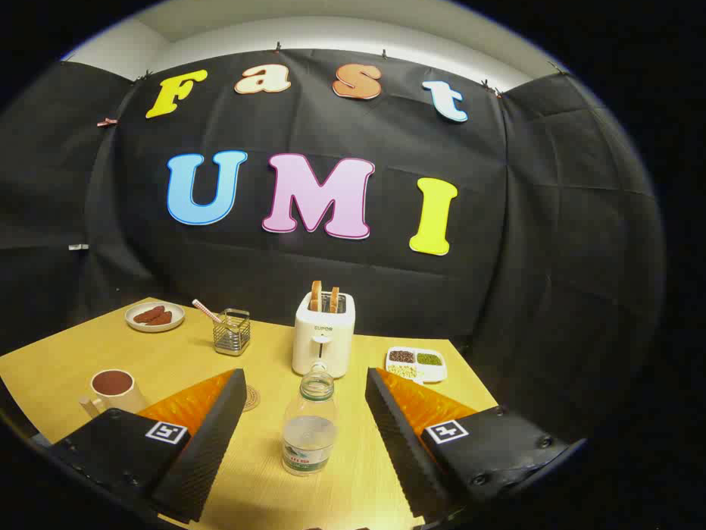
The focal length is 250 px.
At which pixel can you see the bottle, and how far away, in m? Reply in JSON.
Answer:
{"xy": [309, 425], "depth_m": 0.183}

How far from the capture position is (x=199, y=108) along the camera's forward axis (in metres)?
0.68

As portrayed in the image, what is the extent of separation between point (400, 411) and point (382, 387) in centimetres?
2.5

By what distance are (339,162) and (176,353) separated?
0.81 meters

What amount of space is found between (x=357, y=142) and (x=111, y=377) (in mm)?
974

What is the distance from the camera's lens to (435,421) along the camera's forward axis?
0.08 metres

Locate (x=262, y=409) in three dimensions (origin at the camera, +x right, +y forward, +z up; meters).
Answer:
(-0.149, 0.351, -0.299)

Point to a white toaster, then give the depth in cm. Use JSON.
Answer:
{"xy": [323, 334], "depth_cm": 47.1}

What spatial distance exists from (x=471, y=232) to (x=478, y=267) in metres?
0.15

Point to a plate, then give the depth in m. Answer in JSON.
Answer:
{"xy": [135, 324], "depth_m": 0.485}

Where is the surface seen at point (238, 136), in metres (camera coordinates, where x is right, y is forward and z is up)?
(-0.388, 0.716, 0.542)

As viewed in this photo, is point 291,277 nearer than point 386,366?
No

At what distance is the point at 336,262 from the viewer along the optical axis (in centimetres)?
80.6

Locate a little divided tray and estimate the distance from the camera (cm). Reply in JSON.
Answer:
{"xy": [416, 364], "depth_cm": 55.1}

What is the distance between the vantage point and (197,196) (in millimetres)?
724

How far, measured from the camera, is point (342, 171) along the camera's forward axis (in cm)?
77.1

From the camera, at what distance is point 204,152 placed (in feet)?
2.32

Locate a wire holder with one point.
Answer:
[232,332]

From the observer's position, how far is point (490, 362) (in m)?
0.81

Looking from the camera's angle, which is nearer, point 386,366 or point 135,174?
point 386,366

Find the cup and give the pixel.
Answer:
[112, 391]

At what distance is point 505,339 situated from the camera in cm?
77.9

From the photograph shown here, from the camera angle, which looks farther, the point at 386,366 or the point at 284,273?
the point at 284,273
